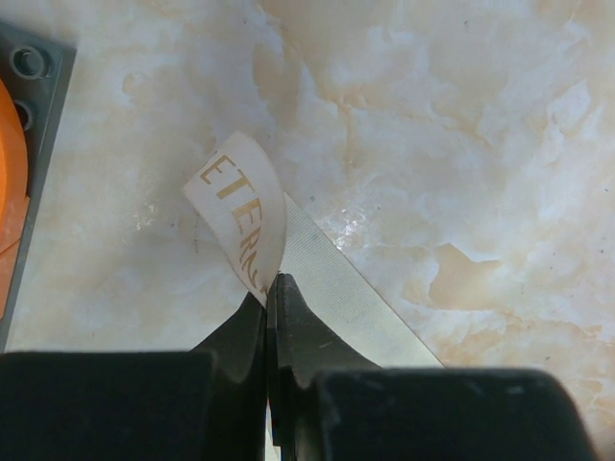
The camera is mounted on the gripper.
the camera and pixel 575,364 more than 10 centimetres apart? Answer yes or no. Yes
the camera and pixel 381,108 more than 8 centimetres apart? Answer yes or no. Yes
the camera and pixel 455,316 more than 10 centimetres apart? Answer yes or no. Yes
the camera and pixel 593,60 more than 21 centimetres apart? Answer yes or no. No
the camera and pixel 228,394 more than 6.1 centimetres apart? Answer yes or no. No
